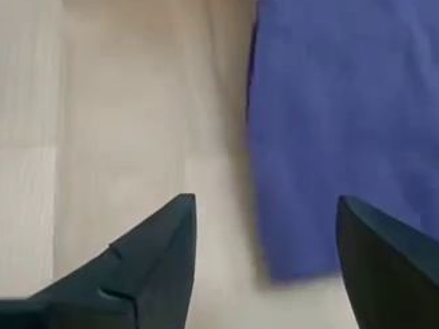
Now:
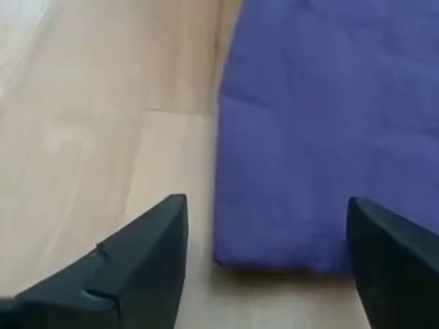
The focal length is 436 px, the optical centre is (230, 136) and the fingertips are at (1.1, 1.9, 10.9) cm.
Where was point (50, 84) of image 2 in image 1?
[94, 138]
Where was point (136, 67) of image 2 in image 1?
[161, 112]
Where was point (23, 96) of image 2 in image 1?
[76, 152]
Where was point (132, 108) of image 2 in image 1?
[171, 154]
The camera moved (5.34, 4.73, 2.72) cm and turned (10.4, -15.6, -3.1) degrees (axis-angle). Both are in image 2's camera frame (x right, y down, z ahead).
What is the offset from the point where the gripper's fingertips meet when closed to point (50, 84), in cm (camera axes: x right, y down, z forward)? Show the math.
Match in image 1: (94, 138)
Lens distortion: small
Without the rotation = (94, 138) rotated by (-10.4, 15.6, 3.1) degrees = (214, 213)
Parallax in x = 214 − 50 = 164 px
Pixels from centre = 214 − 230 = -16 px
Depth = (focal length × move right − pixels from centre × move ahead) / parallax = (436 × 5.34 − (-16) × 2.72) / 164 = (2328.24 − (-43.52)) / 164 = 2371.76 / 164 = 14.5 cm
Right of the camera = (x − centre x) × depth / focal length = (50 − 230) × 14.5 / 436 = -6.0 cm
Down from the camera = (y − centre y) × depth / focal length = (84 − 136) × 14.5 / 436 = -1.7 cm
Offset = (right, down, depth) − fingertips = (-6.0, -1.7, 14.5) − (1.1, 1.9, 10.9) = (-7.1, -3.6, 3.6) cm
Would closing now pinch that exact spot? no
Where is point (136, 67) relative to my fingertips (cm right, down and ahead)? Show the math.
Match in image 1: (161, 112)
Lens distortion: small
Without the rotation = (161, 112) rotated by (-10.4, 15.6, 3.1) degrees = (280, 191)
Parallax in x = 280 − 136 = 144 px
Pixels from centre = 280 − 230 = 50 px
Depth = (focal length × move right − pixels from centre × move ahead) / parallax = (436 × 5.34 − 50 × 2.72) / 144 = (2328.24 − 136) / 144 = 2192.24 / 144 = 15.2 cm
Right of the camera = (x − centre x) × depth / focal length = (136 − 230) × 15.2 / 436 = -3.3 cm
Down from the camera = (y − centre y) × depth / focal length = (67 − 136) × 15.2 / 436 = -2.4 cm
Offset = (right, down, depth) − fingertips = (-3.3, -2.4, 15.2) − (1.1, 1.9, 10.9) = (-4.4, -4.3, 4.3) cm
Would closing now pinch that exact spot? no
